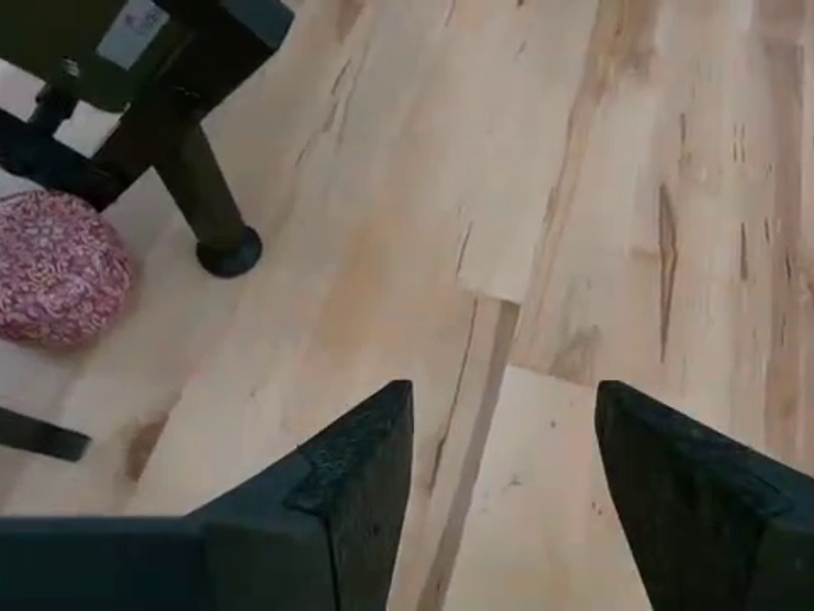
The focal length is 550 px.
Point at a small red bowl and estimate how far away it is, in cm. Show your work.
Position in the image: (36, 270)
Edge pixels: (3, 336), (72, 198)
Size in the image = sqrt((72 - 3)^2 + (336 - 198)^2) = 154 px
Physical size ≈ 6.0 cm
Depth = focal length * physical size / size in the image = 550 * 6.0 / 154 = 21.4 cm
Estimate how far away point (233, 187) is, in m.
0.278
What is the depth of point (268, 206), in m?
0.275
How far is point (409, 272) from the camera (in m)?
0.265
